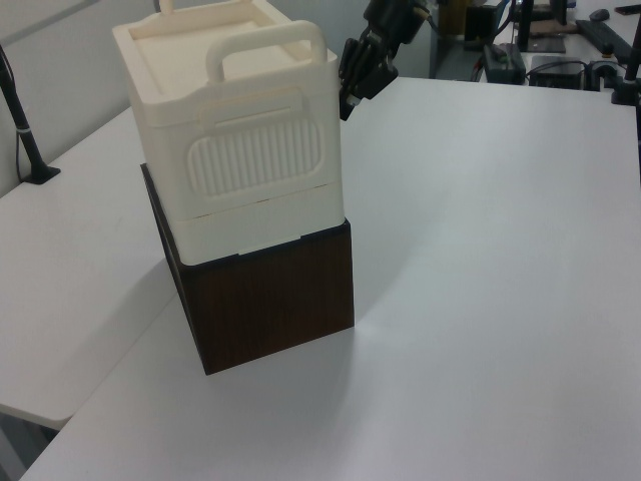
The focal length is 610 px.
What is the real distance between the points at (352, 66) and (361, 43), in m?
0.032
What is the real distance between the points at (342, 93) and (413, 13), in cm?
14.2
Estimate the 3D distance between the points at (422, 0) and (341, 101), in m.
0.165
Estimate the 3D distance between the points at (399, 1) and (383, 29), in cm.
3.9
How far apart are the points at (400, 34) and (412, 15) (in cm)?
2.7
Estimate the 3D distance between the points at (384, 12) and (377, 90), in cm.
9.7
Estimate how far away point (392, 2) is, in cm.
77.2
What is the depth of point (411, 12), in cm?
77.6
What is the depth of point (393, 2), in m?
0.772
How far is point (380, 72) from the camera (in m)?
0.782
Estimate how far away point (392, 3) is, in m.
0.772
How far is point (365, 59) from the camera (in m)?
0.808
